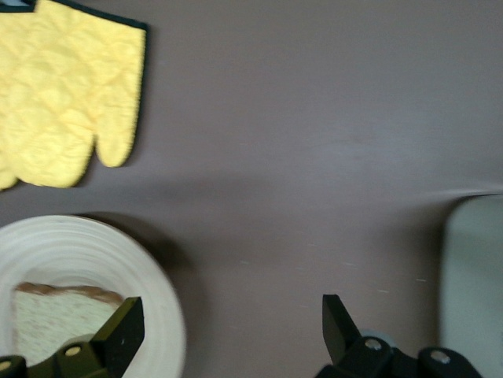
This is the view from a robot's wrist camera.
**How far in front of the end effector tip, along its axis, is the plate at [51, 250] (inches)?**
8.2in

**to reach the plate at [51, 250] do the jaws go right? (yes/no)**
no

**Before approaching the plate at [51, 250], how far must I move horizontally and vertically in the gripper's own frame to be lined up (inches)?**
left: 9.4in and down: 1.5in

